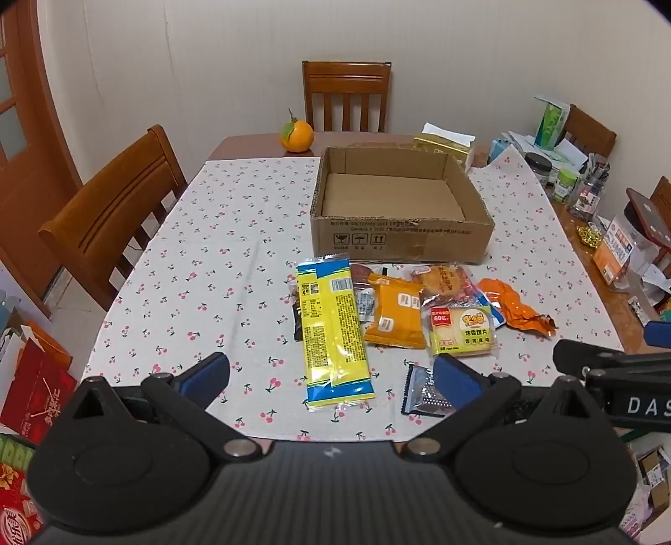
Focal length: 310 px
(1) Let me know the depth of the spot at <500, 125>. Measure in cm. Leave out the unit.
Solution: 127.8
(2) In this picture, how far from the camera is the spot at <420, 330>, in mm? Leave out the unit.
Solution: 331
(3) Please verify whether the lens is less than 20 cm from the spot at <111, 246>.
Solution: No
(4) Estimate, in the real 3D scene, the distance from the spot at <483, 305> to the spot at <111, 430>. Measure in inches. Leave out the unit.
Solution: 16.0
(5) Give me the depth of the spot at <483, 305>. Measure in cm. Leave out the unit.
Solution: 37.5
